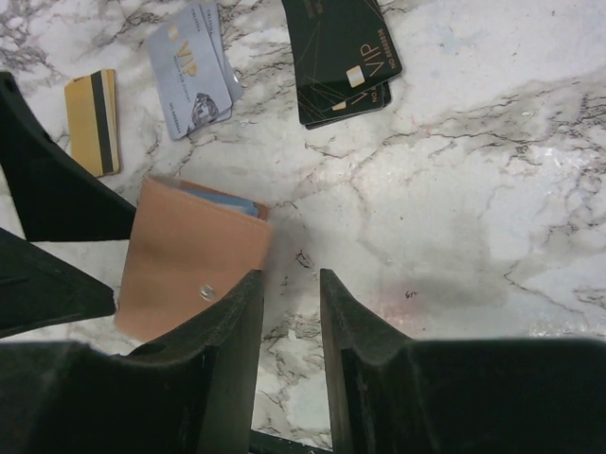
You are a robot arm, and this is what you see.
[request] In the camera image, is it false that the black card at column 344, row 51 isn't on the silvery-grey card at column 187, row 71's left?
[reply] no
[request] Reading the image from its right edge, does the black card at column 344, row 51 come later than the silvery-grey card at column 187, row 71?
[reply] no
[request] If the image were rotated by four quarter turns, would the brown card holder at column 194, row 246 sit on the left or right?
[reply] left
